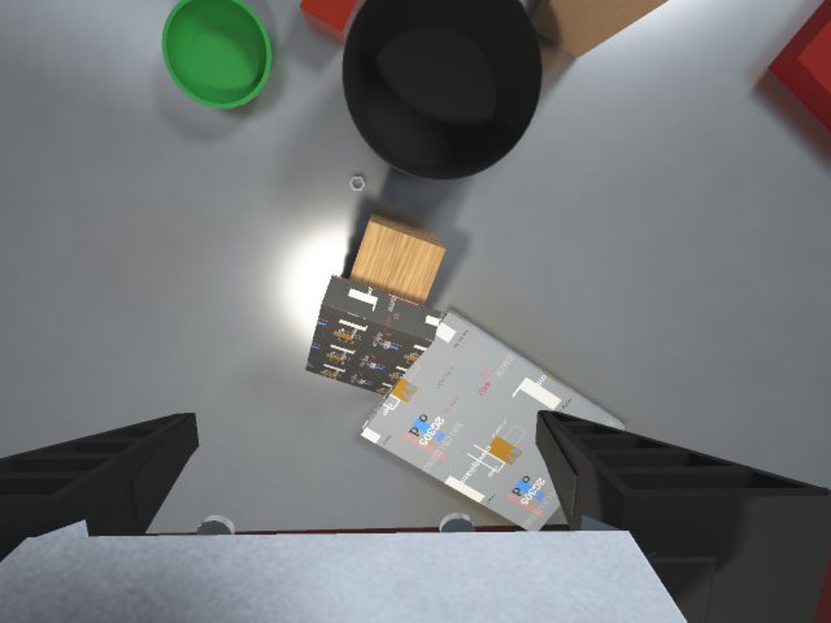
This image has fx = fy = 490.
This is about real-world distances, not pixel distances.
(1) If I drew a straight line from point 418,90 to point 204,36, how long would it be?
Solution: 18.5 cm.
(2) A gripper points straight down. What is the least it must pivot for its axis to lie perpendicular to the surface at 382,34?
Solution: 77°.
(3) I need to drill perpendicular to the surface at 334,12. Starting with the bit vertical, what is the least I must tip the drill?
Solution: 0°.
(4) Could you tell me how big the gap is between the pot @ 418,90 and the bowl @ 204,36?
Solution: 6.8 cm.
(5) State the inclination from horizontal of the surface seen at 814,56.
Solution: 0°.
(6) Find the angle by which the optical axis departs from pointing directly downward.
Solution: 15°.
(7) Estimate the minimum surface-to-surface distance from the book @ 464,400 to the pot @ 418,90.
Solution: 13.0 cm.
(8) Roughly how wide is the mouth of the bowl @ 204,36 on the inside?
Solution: 7.8 cm.
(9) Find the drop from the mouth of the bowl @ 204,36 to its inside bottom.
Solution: 2.7 cm.
